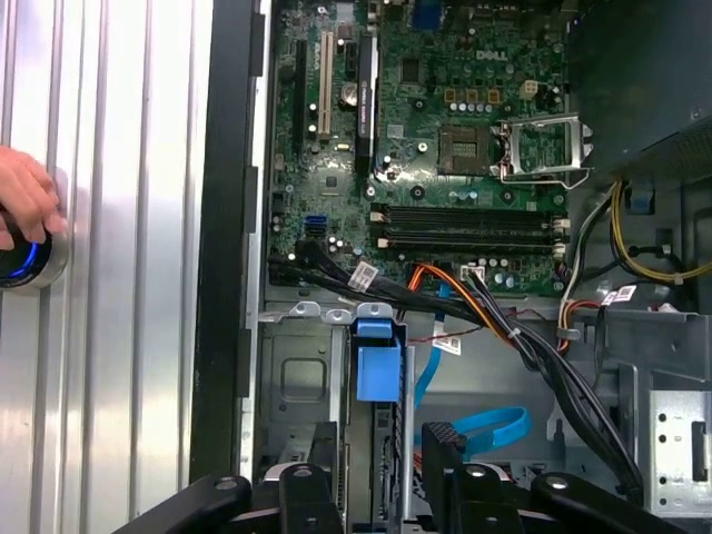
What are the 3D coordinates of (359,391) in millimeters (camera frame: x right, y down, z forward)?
(3, 57, 213)

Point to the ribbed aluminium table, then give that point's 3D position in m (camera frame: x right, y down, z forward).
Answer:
(124, 356), at (-0.193, 0.071, 0.370)

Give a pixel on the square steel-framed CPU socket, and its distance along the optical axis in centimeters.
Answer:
[540, 146], 36.8 centimeters

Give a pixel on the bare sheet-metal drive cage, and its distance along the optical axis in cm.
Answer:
[292, 384], 36.7 cm

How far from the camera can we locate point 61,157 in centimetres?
37.8

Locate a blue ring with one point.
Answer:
[22,259]

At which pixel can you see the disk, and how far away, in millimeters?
(375,365), 216 millimeters

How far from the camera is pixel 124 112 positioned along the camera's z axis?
0.382m

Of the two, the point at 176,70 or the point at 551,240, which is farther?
the point at 176,70

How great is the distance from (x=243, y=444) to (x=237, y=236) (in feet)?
0.313

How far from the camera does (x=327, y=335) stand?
371mm

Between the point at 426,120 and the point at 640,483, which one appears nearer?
the point at 640,483

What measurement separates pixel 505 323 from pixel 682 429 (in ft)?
0.376

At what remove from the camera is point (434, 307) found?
0.989ft

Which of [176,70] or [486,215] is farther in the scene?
[176,70]

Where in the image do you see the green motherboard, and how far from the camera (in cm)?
(445, 134), 36.6 cm

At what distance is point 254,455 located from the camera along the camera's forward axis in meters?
0.207

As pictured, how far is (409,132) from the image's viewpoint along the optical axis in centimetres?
36.7

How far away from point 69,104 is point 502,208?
15.09 inches

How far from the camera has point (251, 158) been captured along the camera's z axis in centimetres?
20.9

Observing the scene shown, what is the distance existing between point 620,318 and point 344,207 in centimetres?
21.4

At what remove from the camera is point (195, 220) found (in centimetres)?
37.8

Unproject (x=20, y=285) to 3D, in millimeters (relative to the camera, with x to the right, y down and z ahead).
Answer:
(-268, 11, 351)
